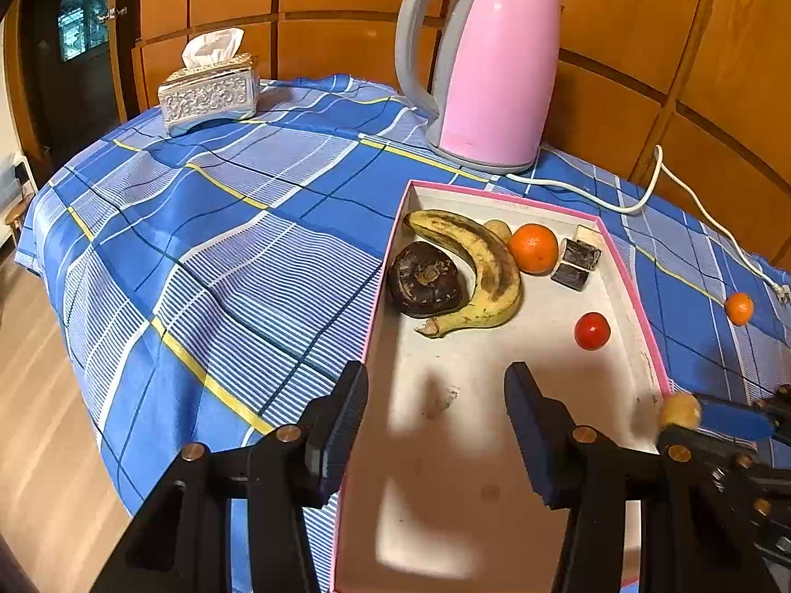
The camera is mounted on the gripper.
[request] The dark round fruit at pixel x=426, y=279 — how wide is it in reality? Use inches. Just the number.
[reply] 1.9
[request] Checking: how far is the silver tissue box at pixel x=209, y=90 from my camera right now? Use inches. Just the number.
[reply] 14.5
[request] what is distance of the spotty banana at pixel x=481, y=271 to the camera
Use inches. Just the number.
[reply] 9.1
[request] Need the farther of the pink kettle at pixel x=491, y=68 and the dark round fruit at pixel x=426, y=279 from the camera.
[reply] pink kettle
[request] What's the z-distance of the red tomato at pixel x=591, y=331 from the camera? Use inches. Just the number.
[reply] 8.2
